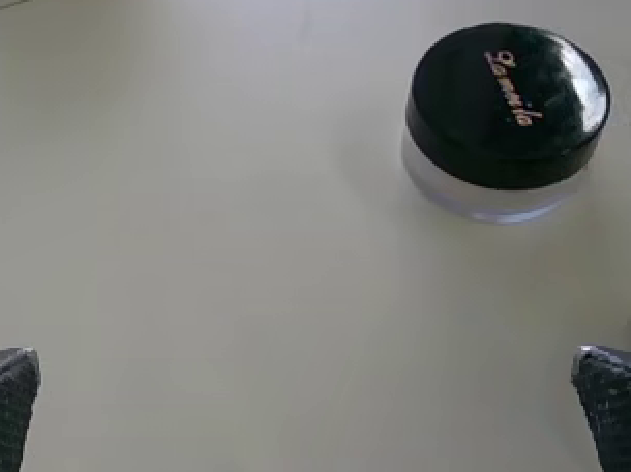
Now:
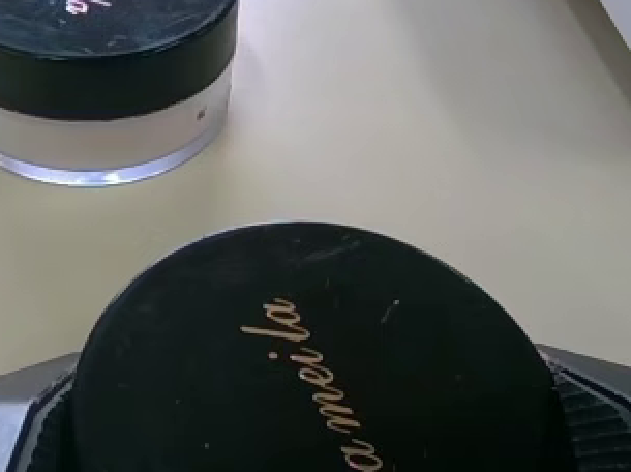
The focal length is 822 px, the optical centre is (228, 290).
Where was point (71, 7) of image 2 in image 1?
[516, 118]
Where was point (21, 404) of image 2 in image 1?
on the gripper
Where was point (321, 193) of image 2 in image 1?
out of view
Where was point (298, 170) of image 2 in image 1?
out of view
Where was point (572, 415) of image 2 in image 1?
on the gripper
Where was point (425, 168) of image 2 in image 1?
out of view
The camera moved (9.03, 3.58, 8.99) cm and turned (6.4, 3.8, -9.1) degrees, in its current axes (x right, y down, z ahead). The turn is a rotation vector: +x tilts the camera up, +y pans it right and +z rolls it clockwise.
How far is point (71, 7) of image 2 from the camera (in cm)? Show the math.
Match in image 1: (516, 118)
Lens distortion: small
Corrected for the turn = (516, 118) rotated by (-6.4, -3.8, 9.1) degrees = (468, 256)
Disparity in x = 468 − 71 = 397 px
Pixels from centre = 468 − 228 = 240 px
Depth = (focal length × move right − pixels from centre × move ahead) ÷ disparity = (822 × 9.03 − 240 × 8.99) ÷ 397 = (7422.66 − 2157.6) ÷ 397 = 5265.06 ÷ 397 = 13.3 cm
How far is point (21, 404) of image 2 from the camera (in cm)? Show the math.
Match in image 1: it moves with the camera, so can't triangulate
Depth ≈ 7.6 cm
